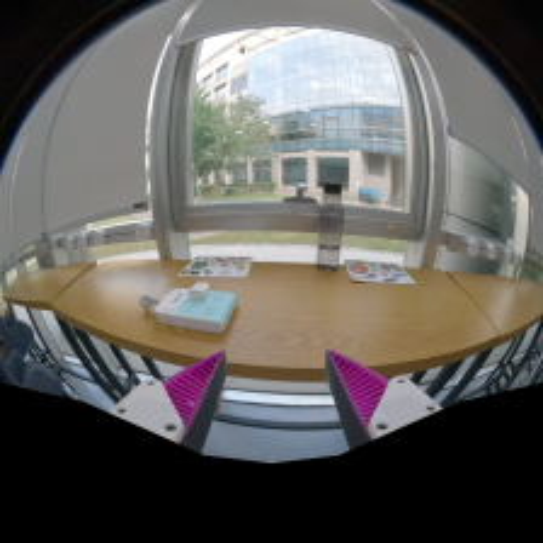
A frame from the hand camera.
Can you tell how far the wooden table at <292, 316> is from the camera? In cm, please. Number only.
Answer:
42.0
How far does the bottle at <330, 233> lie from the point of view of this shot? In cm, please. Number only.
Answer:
56.4
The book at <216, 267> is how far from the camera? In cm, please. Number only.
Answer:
63.5
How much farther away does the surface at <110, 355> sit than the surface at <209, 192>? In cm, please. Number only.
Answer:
40.2
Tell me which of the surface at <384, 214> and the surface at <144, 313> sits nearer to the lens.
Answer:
surface at <144, 313>
